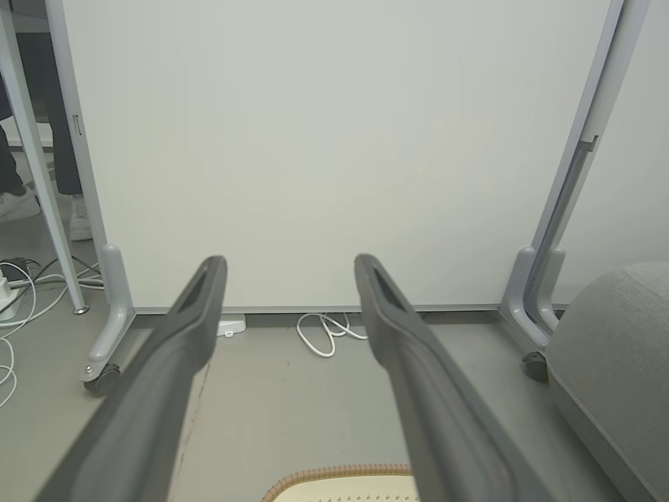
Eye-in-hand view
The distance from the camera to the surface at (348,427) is 661 millimetres.
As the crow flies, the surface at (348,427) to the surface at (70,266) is 787 millimetres.
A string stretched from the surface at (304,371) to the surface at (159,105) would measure 621 millimetres.
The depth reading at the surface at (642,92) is 721 millimetres.
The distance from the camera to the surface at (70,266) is 824 millimetres.
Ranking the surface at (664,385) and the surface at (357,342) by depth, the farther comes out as the surface at (357,342).
